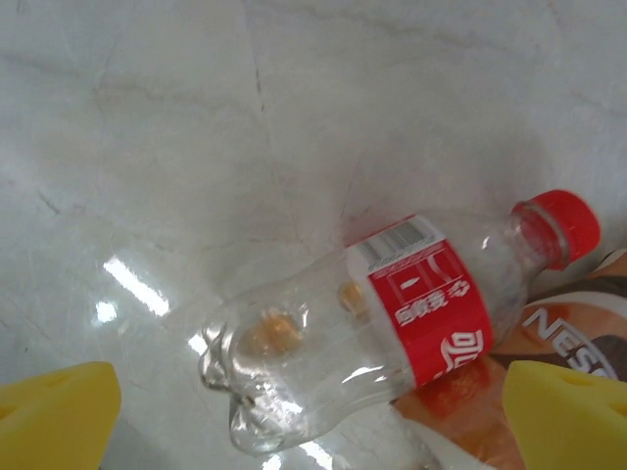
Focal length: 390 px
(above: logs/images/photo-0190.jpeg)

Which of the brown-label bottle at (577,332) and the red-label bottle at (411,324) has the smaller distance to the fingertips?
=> red-label bottle
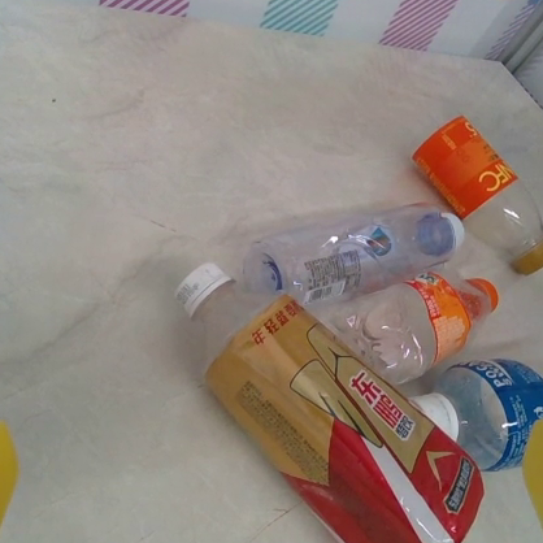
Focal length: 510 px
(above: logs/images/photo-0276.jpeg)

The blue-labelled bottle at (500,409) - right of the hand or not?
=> yes
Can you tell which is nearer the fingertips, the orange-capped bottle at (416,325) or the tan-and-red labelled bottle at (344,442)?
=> tan-and-red labelled bottle
